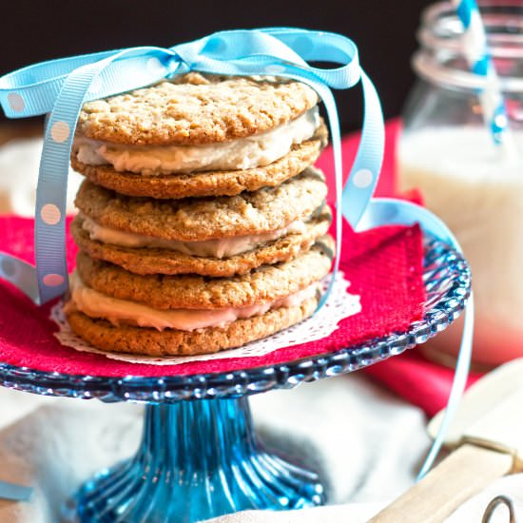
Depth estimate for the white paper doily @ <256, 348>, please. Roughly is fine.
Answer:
Estimated at 41 cm.
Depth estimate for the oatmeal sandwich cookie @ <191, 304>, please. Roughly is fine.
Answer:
Estimated at 40 cm.
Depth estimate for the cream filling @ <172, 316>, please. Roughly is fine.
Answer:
Estimated at 41 cm.
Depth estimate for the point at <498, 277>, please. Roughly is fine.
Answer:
Estimated at 55 cm.
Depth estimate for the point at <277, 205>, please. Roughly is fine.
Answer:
Estimated at 41 cm.
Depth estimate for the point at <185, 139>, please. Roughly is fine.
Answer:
Estimated at 39 cm.
